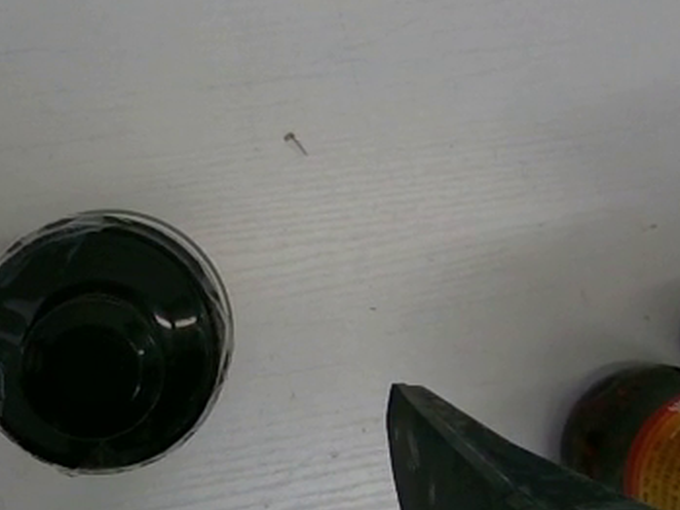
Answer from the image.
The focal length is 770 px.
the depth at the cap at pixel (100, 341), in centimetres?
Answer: I'd say 13.8 cm.
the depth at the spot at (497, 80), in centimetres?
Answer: I'd say 29.8 cm.
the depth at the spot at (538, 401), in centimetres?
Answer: I'd say 30.2 cm.
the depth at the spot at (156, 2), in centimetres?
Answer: I'd say 26.8 cm.
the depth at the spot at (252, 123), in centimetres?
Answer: I'd say 27.6 cm.
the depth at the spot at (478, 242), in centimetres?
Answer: I'd say 29.7 cm.
